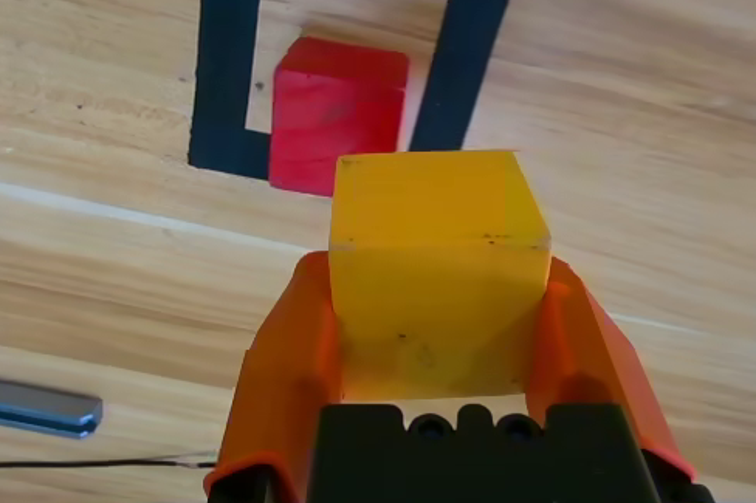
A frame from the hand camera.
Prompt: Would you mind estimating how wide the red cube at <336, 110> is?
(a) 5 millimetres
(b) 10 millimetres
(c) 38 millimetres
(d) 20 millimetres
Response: (c) 38 millimetres

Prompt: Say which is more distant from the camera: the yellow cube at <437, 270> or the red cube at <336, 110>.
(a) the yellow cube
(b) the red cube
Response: (b) the red cube

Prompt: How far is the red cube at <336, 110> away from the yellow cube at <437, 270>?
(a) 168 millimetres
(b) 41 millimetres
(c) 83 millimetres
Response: (c) 83 millimetres

